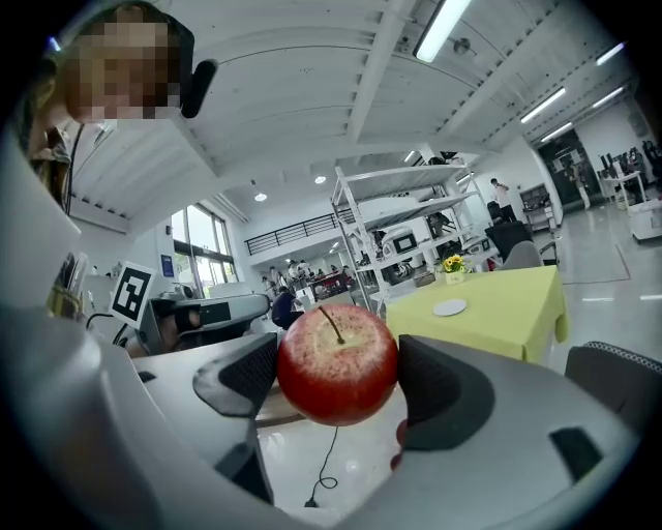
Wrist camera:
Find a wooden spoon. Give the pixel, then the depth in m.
not found
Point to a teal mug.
not in frame
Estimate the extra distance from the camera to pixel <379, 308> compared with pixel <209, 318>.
1.35 meters
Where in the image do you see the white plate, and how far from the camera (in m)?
<451, 307>, 0.58 meters
